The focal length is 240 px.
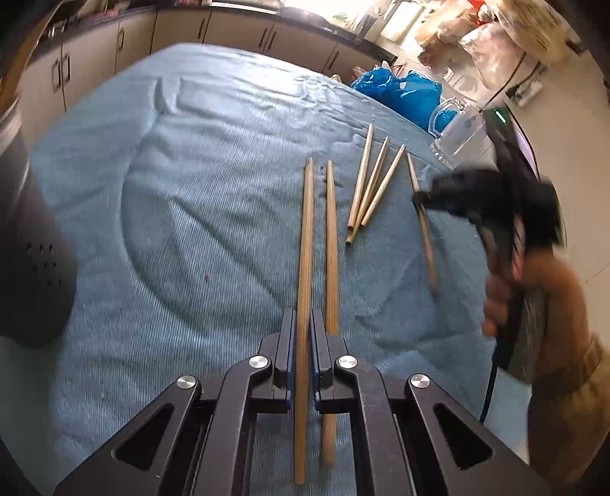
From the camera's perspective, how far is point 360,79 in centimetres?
65.4

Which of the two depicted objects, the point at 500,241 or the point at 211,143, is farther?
the point at 211,143

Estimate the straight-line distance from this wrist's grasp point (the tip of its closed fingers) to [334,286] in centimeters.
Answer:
3.1

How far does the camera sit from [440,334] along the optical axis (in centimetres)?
17.1

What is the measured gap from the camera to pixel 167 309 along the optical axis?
0.104m

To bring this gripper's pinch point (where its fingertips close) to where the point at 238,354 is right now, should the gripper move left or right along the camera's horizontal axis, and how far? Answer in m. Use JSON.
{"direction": "left", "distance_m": 0.032}

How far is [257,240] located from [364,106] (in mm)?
381

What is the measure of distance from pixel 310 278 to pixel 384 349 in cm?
7.2

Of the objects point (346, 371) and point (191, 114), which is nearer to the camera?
point (346, 371)

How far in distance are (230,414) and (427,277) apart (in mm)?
202

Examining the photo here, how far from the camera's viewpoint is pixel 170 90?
0.188 metres

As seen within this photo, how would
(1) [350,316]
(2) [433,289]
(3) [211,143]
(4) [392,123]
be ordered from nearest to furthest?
(1) [350,316]
(3) [211,143]
(2) [433,289]
(4) [392,123]

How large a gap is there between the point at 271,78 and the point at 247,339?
14.48 inches

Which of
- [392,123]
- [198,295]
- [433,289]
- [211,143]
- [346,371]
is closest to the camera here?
[346,371]

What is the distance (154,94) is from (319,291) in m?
0.271

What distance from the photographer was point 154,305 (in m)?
0.102

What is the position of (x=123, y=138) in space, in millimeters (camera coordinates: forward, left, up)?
(136, 152, 99)

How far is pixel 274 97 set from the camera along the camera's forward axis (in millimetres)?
253

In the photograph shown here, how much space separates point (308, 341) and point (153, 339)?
8.0cm

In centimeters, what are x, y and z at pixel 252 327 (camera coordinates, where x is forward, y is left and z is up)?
(11.9, 2.7, -3.8)

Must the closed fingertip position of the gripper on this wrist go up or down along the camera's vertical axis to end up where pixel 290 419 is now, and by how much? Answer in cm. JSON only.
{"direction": "down", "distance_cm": 5.1}

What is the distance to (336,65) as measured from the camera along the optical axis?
100.2 centimetres

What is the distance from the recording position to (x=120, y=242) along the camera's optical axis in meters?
0.106

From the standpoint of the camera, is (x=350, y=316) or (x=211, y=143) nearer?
(x=350, y=316)

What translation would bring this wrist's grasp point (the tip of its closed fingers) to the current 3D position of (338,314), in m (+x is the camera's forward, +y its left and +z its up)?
(0.010, -0.022, -0.002)

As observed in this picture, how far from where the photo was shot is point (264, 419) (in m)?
0.096

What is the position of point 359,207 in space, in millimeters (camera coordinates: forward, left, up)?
(197, -49, 41)
